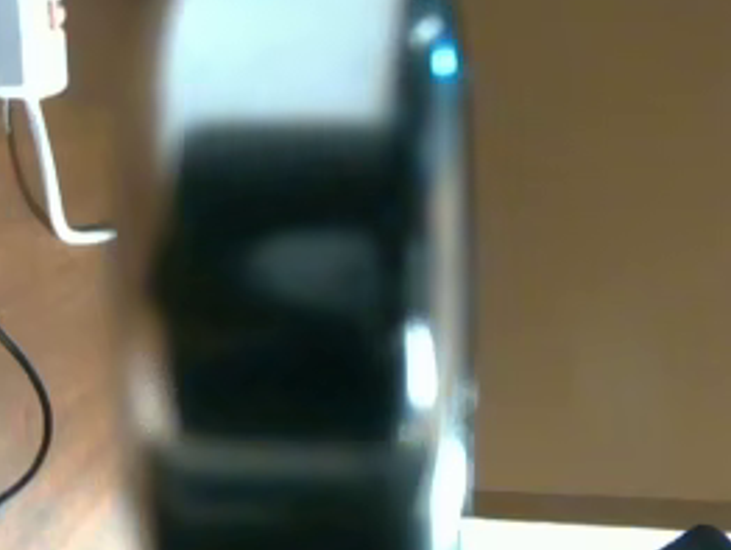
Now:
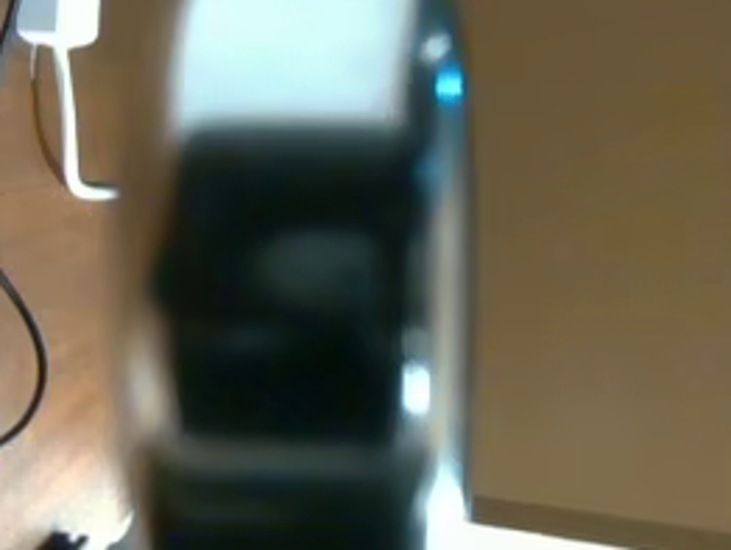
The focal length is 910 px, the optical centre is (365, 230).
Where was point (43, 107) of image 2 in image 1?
[21, 159]
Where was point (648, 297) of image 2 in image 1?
[652, 274]
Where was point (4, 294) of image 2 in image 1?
[2, 348]
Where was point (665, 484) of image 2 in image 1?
[692, 459]
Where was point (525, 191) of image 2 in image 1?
[517, 184]
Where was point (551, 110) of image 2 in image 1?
[532, 100]
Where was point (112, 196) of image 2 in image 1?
[106, 237]
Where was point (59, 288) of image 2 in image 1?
[60, 336]
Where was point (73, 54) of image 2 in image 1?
[46, 104]
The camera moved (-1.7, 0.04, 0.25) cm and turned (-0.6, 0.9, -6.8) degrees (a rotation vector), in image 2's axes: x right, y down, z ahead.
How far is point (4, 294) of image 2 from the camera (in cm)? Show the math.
Match in image 1: (2, 348)
Lens distortion: small
With the camera's turn undone = (2, 348) rotated by (0.6, -0.9, 6.8) degrees = (-25, 294)
Disparity in x = -25 − 4 = -29 px
Pixels from centre = -25 − 365 = -390 px
Depth = (focal length × move right − pixels from centre × move ahead) ÷ disparity = (910 × (-1.7) − (-390) × 0.25) ÷ (-29) = (-1547 − (-97.5)) ÷ (-29) = -1449.5 ÷ (-29) = 50.0 cm
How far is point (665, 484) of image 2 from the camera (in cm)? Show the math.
Match in image 1: (692, 459)
Lens distortion: small
With the camera's turn undone = (692, 459) rotated by (0.6, -0.9, 6.8) degrees = (647, 484)
Disparity in x = 647 − 665 = -18 px
Pixels from centre = 647 − 365 = 282 px
Depth = (focal length × move right − pixels from centre × move ahead) ÷ disparity = (910 × (-1.7) − 282 × 0.25) ÷ (-18) = (-1547 − 70.5) ÷ (-18) = -1617.5 ÷ (-18) = 89.9 cm
